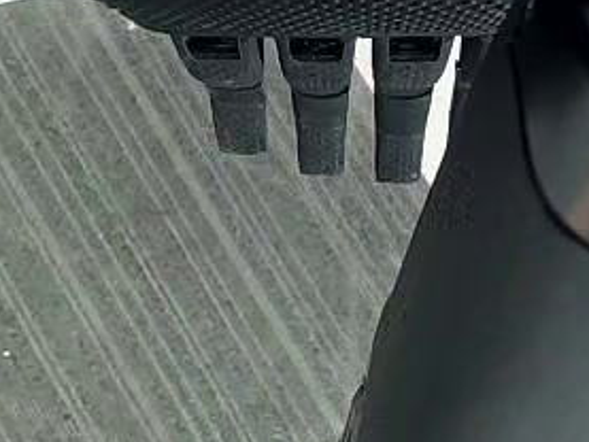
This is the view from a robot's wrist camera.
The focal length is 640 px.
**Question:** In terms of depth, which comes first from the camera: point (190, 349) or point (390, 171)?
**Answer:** point (390, 171)

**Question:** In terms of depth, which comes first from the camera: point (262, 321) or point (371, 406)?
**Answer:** point (371, 406)

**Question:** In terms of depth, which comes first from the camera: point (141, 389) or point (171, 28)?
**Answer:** point (171, 28)

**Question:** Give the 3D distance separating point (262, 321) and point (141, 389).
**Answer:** ~123 mm

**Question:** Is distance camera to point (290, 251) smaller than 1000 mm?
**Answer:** yes

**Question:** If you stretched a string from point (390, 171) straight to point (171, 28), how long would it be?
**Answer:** ~110 mm

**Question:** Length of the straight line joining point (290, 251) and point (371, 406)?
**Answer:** ~608 mm

